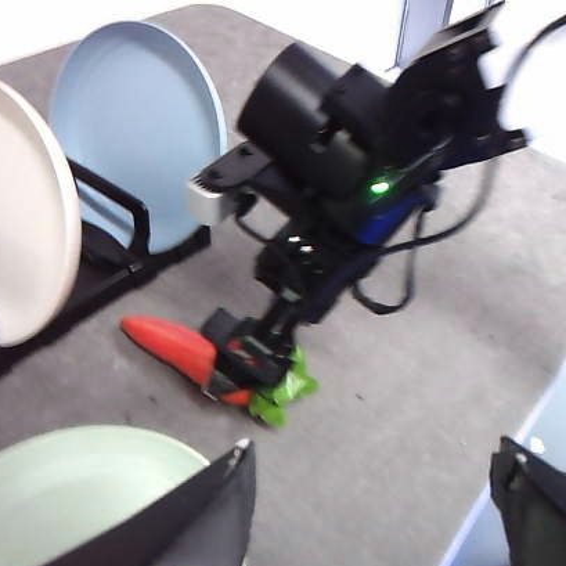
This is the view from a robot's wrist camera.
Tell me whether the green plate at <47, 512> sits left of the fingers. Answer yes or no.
yes

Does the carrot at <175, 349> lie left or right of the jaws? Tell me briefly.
It's left for the carrot at <175, 349>.

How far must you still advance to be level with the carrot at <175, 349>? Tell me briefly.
Close to 349 millimetres.

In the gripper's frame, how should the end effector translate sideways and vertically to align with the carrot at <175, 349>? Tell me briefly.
Move 160 millimetres to the left and 115 millimetres down.

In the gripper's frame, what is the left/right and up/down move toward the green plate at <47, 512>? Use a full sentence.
The gripper should go 216 millimetres to the left and 184 millimetres down.

